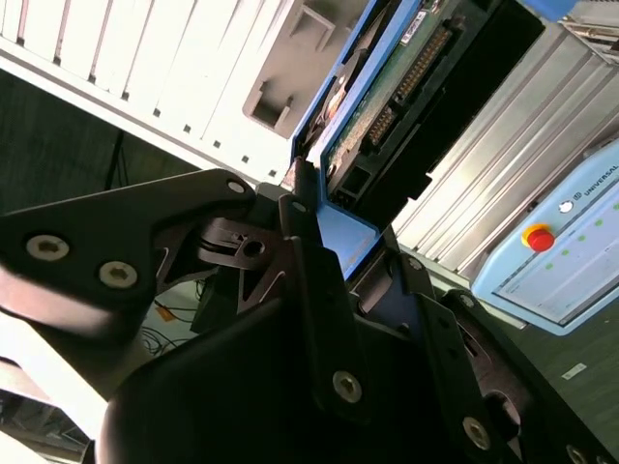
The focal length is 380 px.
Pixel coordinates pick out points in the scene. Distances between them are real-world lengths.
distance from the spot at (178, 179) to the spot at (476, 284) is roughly 52.9 cm
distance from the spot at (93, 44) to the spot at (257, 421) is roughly 49.5 cm
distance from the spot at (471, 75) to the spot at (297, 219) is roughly 6.9 cm
